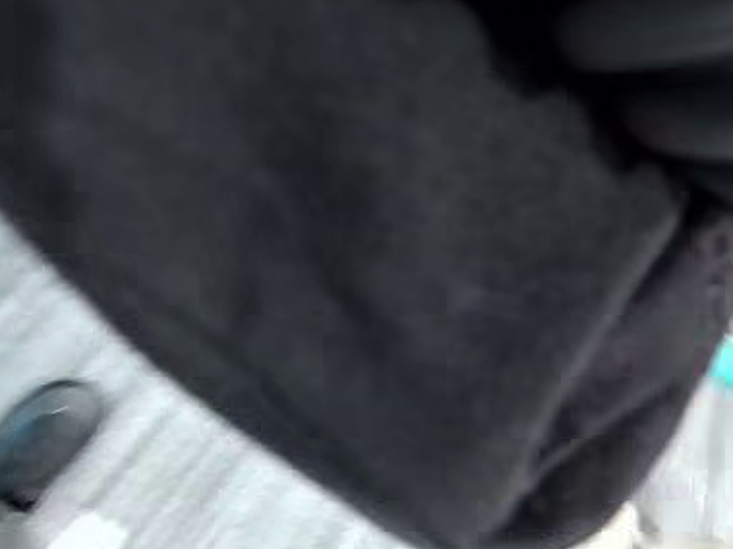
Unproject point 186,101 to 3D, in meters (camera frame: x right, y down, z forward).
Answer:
(-0.022, -0.022, 0.081)

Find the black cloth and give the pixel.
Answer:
(314, 265)

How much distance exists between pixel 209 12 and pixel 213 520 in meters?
0.75

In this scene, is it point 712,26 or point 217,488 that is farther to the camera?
point 217,488

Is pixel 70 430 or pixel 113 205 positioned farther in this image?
pixel 70 430

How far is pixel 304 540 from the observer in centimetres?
78.2

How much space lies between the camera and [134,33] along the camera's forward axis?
0.08 m

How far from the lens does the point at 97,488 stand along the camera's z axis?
2.199 ft

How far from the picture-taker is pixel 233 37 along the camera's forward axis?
7.8 cm

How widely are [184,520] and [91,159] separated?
71.8 centimetres

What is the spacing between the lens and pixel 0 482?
0.60 m

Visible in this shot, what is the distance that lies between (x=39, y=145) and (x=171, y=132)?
2.0 cm

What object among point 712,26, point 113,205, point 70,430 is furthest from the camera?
point 70,430

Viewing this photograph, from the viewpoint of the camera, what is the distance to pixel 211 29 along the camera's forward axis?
0.258 ft

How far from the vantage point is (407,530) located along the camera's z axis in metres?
0.08

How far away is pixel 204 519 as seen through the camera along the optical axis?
725 millimetres

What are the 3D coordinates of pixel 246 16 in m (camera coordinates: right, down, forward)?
(-0.014, -0.032, 0.077)
